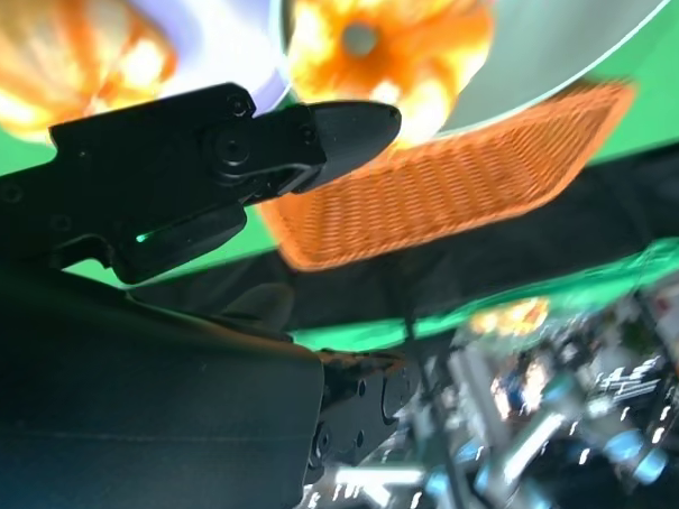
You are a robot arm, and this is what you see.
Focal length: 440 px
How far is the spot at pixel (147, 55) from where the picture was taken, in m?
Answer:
Its depth is about 0.239 m.
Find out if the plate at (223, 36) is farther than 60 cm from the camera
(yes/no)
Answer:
No.
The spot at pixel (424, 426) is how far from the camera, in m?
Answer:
Around 1.352 m.
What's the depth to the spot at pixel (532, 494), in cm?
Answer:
Depth: 131.7 cm.
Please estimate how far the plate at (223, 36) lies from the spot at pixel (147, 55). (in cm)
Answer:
Around 5.0 cm, point to point.
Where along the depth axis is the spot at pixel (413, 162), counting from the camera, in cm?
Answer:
About 45.4 cm from the camera.
